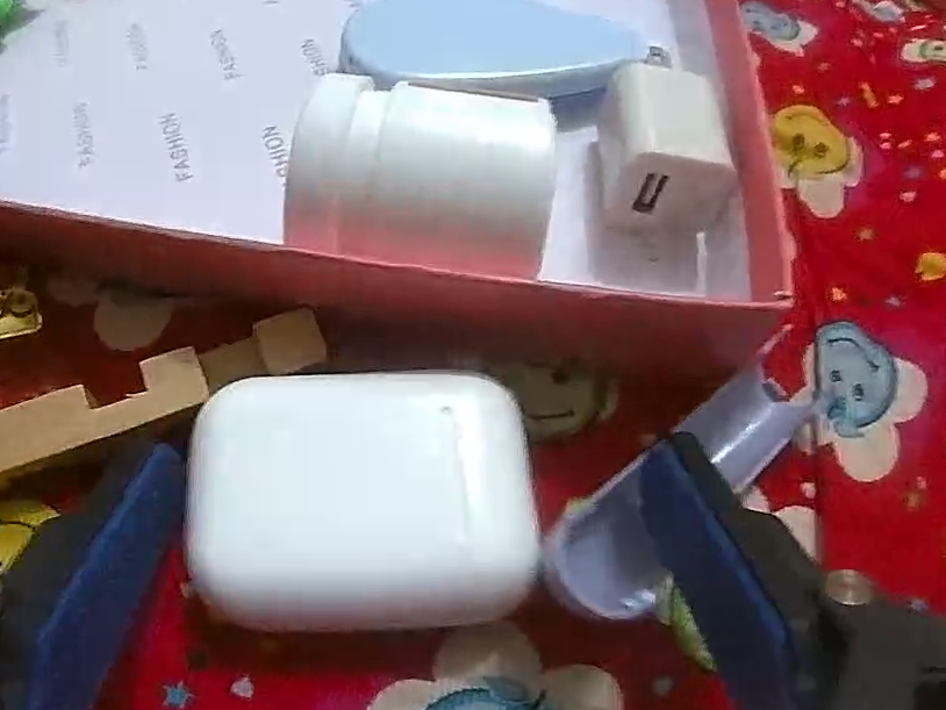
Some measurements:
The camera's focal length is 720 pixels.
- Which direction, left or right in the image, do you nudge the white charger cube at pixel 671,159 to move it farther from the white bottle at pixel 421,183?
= right
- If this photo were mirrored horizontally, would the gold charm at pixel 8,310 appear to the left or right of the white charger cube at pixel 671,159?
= right
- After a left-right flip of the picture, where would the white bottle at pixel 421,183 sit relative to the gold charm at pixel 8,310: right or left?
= left
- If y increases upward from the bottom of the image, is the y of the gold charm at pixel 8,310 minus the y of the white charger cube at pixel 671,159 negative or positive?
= negative
